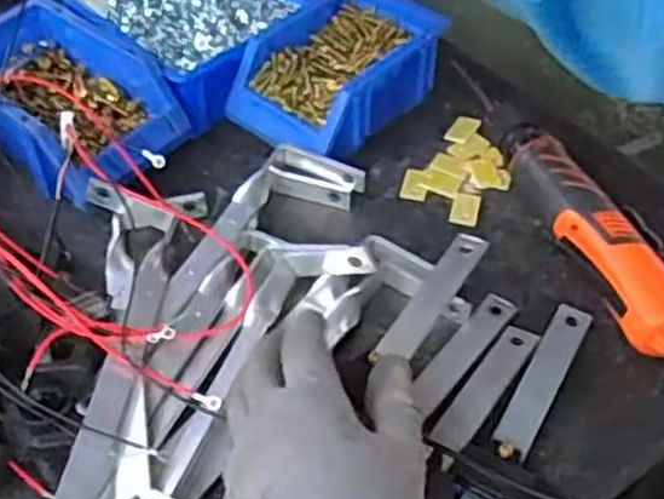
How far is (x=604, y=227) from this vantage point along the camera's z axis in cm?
56.6

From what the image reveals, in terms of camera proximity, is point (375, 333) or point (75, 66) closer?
point (375, 333)

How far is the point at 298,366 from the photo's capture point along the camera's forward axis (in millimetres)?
393

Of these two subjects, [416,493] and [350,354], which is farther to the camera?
[350,354]

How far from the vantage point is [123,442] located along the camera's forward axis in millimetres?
471

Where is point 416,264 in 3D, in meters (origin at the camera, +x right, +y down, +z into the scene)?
(0.056, 0.011, 0.574)

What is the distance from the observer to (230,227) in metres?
0.591

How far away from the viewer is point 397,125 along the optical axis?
68.6 cm

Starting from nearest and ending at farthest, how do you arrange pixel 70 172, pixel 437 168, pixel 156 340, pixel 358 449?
1. pixel 358 449
2. pixel 156 340
3. pixel 70 172
4. pixel 437 168

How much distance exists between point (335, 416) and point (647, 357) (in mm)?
256

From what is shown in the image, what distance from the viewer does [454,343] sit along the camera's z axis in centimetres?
54.0

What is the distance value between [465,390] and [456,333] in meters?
0.052

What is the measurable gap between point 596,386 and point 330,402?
222 millimetres

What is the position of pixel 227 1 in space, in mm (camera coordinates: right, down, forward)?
(-90, -211, 721)

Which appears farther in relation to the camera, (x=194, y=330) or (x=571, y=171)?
(x=571, y=171)

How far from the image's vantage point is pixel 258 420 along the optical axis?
0.395 meters

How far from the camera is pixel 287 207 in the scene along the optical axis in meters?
0.639

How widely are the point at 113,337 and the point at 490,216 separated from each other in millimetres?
288

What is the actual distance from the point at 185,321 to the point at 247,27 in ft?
0.922

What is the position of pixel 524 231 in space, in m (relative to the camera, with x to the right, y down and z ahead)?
(0.136, -0.012, 0.616)

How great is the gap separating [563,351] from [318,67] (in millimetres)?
297

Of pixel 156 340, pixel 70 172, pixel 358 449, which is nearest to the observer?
pixel 358 449

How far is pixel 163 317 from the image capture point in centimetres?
55.4
